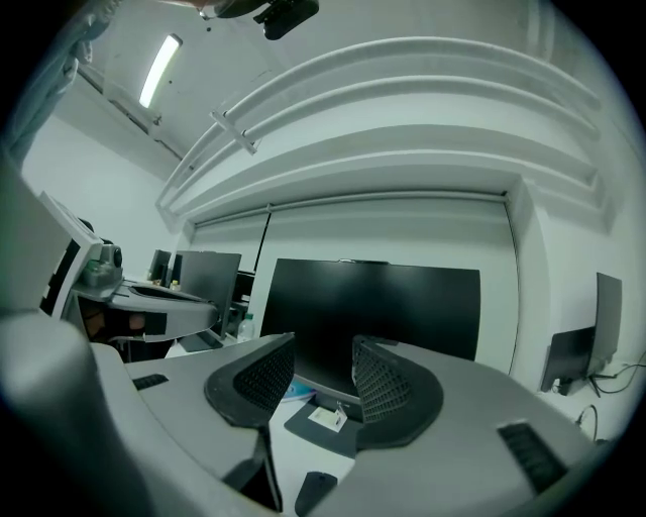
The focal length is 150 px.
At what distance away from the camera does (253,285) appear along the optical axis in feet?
3.625

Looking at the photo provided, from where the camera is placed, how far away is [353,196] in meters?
0.938

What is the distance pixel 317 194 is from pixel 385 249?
60.6cm

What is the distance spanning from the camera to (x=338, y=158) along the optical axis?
90.5 centimetres

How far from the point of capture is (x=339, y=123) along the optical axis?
2.616 feet

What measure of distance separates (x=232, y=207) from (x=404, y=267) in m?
1.615

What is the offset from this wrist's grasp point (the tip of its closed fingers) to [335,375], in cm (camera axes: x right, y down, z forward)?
(3.2, 20.3, 18.2)

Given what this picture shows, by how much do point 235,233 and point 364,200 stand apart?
1266 millimetres

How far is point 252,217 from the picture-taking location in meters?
1.365

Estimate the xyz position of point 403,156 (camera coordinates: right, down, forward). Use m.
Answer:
(0.426, -0.559, 0.680)

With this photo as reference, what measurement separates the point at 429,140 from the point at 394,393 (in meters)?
1.095

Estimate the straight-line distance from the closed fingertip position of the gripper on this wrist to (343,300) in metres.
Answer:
0.242

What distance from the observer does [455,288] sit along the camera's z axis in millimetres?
252

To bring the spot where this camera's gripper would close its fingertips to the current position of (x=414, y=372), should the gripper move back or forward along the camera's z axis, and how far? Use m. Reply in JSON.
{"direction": "back", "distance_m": 0.050}

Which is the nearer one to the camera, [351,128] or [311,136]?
[351,128]

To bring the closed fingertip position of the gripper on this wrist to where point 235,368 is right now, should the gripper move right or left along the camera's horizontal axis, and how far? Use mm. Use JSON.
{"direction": "left", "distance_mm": 35}

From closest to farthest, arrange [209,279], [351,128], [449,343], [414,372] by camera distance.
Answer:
[414,372]
[449,343]
[209,279]
[351,128]

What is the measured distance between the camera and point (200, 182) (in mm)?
1691

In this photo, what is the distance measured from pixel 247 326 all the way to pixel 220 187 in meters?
1.538

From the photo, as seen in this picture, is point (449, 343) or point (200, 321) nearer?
point (200, 321)

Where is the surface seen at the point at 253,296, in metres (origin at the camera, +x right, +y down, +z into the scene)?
(-0.531, 0.280, 1.071)

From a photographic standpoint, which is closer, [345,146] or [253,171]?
[345,146]

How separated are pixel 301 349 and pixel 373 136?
106.3 centimetres

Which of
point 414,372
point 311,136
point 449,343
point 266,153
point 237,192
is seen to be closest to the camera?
point 414,372

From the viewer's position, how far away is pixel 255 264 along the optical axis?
1166mm

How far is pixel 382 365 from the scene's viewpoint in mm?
75

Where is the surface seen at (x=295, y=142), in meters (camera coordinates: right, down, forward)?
(-0.206, -0.823, 0.916)
